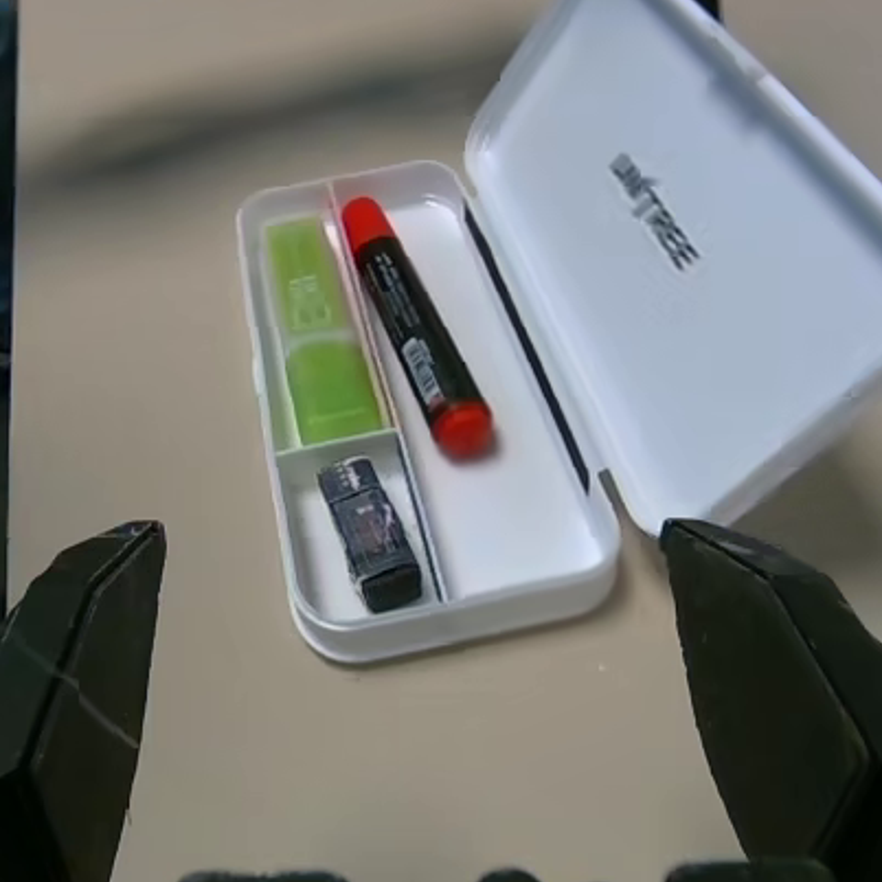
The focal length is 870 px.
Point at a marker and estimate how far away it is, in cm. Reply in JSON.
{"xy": [450, 398], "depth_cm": 25.3}
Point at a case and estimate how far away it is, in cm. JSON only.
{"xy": [679, 288], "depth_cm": 23.3}
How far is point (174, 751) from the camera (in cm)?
20.9
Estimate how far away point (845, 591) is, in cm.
21.7
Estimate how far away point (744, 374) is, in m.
0.207
